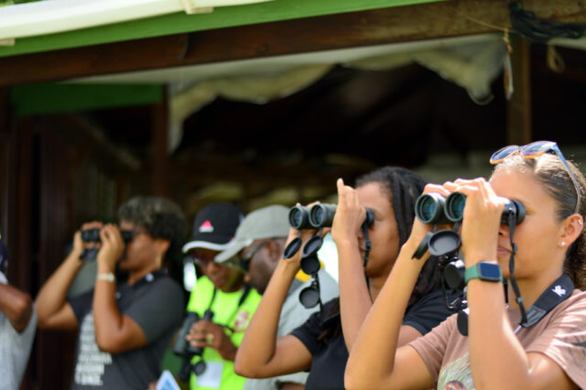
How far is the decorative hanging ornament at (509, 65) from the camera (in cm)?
372.9
